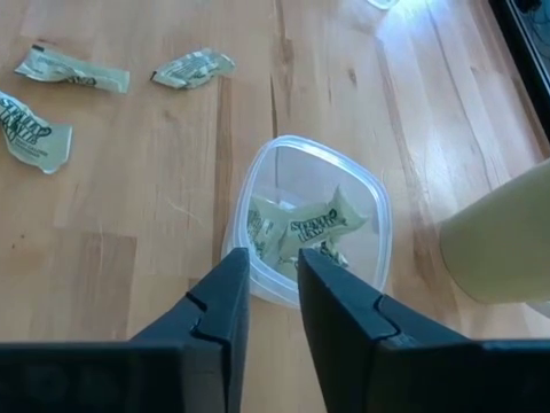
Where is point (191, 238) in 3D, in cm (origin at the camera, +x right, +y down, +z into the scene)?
(-4.9, 1.9, 21.8)

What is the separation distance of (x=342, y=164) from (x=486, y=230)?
127 mm

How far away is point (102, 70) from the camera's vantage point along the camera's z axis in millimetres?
229

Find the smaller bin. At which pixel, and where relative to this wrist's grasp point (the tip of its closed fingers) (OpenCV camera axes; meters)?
(312,231), offset (0.020, -0.003, 0.118)

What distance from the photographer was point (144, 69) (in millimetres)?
251

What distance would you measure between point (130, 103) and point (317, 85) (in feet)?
0.529

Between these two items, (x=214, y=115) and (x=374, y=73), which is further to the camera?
(x=374, y=73)

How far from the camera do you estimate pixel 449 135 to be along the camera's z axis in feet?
1.234

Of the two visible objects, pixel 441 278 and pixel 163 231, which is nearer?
pixel 163 231

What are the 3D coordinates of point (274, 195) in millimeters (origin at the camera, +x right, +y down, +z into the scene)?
(-1, -7, 246)

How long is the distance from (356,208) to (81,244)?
0.154 meters

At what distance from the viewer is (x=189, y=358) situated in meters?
0.035

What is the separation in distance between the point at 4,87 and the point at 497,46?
56.3cm

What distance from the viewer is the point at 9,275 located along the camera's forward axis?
17.0 cm

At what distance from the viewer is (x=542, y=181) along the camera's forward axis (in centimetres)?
24.3

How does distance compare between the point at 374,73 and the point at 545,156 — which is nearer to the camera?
the point at 374,73

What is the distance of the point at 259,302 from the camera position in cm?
22.1

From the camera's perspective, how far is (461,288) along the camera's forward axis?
29.8 cm
